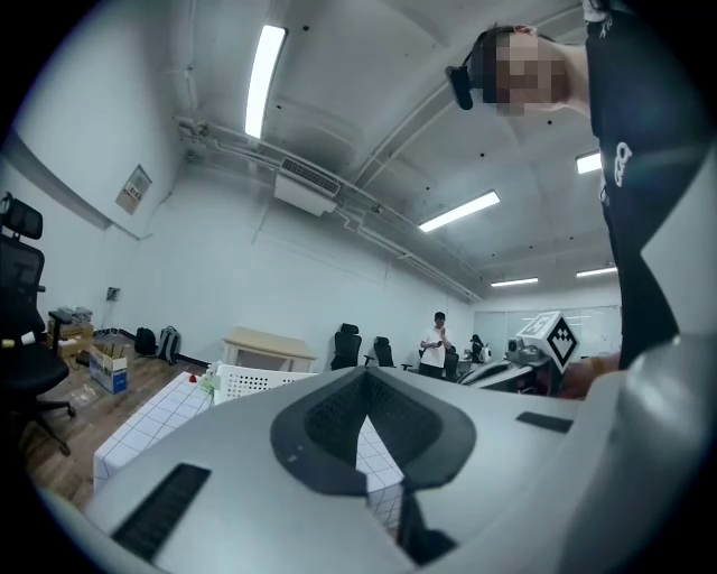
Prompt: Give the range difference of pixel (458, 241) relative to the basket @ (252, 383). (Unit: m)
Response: Looks like 3.47 m.

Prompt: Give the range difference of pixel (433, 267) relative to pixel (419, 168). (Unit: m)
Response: Looks like 1.32 m.

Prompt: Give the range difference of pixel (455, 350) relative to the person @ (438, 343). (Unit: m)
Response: Looks like 0.57 m.

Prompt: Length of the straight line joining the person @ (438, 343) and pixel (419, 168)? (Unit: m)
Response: They're about 2.83 m apart.

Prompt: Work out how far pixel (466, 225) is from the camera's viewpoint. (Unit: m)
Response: Around 3.29 m.

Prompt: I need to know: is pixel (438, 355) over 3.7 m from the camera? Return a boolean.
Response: False

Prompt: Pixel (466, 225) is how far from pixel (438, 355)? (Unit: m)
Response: Just about 2.80 m.

